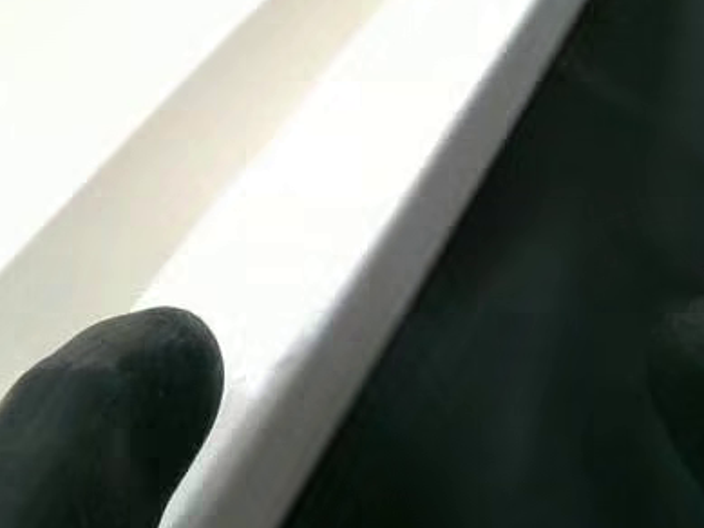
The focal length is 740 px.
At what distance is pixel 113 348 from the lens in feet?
0.271

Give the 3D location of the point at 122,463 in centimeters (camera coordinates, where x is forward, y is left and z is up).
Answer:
(7.2, 2.2, -2.0)

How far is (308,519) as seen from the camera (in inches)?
5.48

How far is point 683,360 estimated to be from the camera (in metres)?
0.091

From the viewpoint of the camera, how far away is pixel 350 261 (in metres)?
0.140

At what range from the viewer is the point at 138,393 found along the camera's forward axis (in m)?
0.080

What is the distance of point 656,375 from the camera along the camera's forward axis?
9.9cm

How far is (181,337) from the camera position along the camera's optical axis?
0.304 feet

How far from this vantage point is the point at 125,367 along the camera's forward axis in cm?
8.0

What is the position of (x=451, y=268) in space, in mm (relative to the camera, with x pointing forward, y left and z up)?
(170, -23, -1)

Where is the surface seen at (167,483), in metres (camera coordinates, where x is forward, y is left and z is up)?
(0.082, 0.020, -0.024)

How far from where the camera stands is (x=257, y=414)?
113 mm
